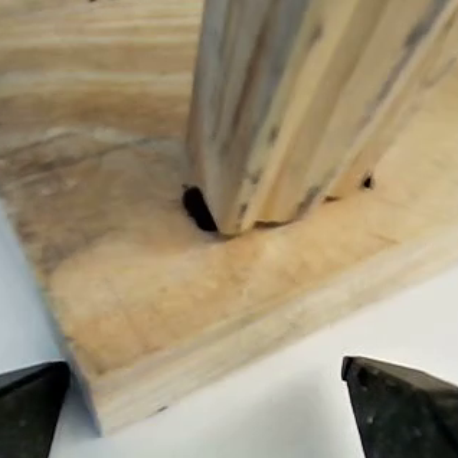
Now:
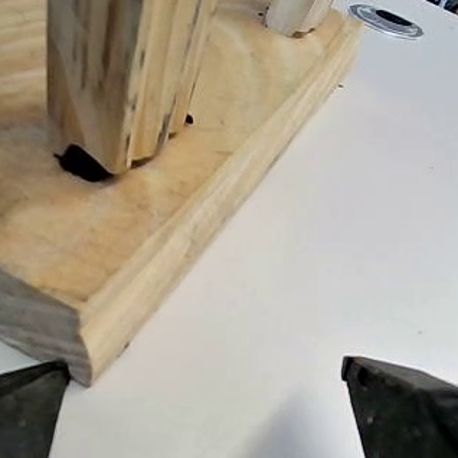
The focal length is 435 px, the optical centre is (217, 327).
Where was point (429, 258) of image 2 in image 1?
out of view
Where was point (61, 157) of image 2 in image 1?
moved
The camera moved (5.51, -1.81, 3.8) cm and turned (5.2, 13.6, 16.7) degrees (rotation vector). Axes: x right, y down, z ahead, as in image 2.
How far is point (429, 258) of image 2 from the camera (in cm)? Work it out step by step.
In image 1: out of view, so can't triangulate
Estimated depth ≈ 17.4 cm
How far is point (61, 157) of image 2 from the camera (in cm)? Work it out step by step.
In image 1: it moved, so can't triangulate
Estimated depth ≈ 11.2 cm
